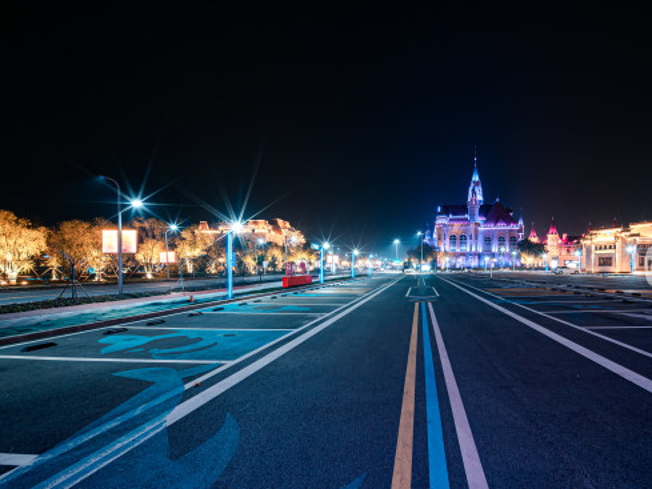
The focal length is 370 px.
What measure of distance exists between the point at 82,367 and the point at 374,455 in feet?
21.7

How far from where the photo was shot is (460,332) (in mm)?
9768

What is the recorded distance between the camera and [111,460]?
4064 millimetres

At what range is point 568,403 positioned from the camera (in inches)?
168

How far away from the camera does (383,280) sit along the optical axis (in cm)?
4930

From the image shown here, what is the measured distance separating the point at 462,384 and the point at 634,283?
39.4 metres

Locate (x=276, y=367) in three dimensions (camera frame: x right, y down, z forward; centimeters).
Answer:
(-80, 238, 716)

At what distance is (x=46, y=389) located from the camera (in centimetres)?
665

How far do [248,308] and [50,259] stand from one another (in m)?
46.9

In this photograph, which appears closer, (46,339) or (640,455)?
(640,455)

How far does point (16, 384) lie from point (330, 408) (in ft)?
17.6

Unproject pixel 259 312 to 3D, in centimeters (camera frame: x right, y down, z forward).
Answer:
(-244, 294, 1597)

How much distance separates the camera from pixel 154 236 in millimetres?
60699

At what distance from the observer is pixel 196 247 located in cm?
6424

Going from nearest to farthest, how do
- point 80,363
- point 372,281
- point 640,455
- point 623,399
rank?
point 640,455
point 623,399
point 80,363
point 372,281

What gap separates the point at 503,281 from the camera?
3924 centimetres

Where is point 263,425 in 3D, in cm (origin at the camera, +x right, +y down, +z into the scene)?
(-67, 222, 455)

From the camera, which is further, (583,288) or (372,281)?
(372,281)

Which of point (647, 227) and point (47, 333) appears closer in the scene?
point (47, 333)

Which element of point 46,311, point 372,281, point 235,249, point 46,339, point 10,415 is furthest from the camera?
point 235,249

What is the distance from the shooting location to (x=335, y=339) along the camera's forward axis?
31.4ft

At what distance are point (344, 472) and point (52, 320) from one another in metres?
14.0

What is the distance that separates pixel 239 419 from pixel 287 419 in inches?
23.5
